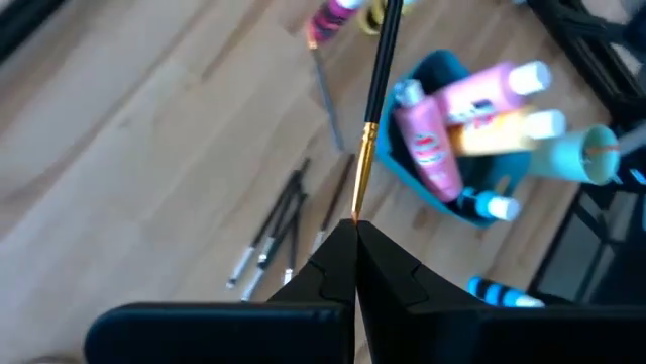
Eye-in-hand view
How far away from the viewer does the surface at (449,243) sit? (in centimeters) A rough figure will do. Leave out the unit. 49
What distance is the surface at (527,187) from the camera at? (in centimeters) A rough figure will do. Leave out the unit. 54
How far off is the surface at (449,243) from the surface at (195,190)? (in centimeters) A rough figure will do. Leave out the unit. 36
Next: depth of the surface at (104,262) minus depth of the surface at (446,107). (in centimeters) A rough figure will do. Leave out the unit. -6
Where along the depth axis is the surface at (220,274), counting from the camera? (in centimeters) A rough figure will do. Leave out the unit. 37
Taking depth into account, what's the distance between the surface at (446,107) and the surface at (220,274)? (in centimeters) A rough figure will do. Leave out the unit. 33
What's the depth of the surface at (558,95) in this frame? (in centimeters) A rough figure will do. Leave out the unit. 57
